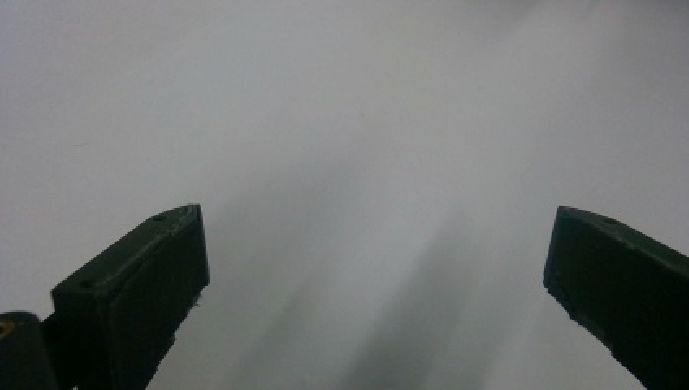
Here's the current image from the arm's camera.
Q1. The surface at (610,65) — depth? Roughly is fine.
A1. Around 221 mm.

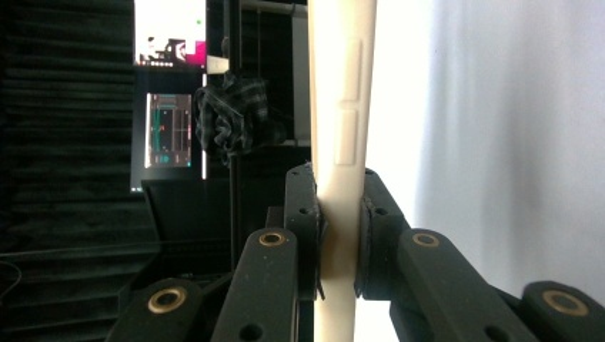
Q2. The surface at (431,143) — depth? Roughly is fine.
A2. Around 202 mm.

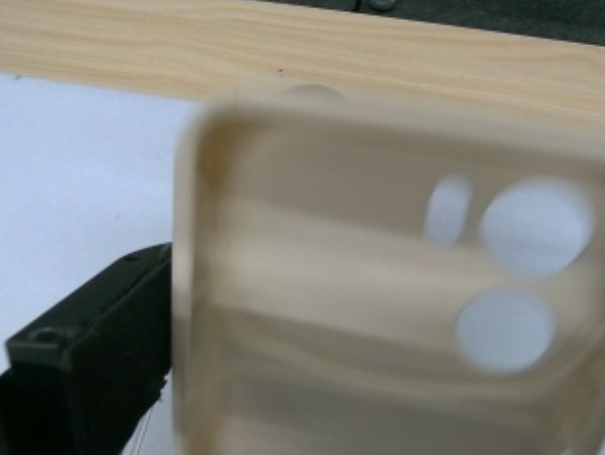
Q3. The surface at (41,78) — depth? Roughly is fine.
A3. Around 249 mm.

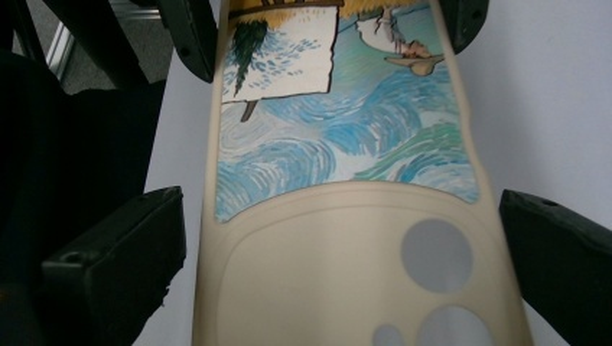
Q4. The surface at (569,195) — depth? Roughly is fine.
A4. Around 176 mm.

